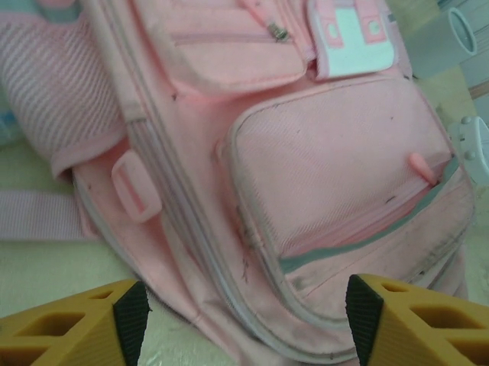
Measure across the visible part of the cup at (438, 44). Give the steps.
True size ≈ 7.3 cm
Edge pixels: (426, 23), (452, 67)
Apparent size = √((452 - 426)² + (67 - 23)²) = 51 px
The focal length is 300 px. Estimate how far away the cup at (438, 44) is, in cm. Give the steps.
Depth = focal length · true size / apparent size = 300 · 7.3 / 51 = 42.9 cm
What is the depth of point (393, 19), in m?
0.331
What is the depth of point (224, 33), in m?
0.187
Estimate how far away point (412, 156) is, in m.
0.258
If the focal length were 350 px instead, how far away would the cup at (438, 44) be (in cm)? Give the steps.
Depth = focal length · true size / apparent size = 350 · 7.3 / 51 = 50.1 cm
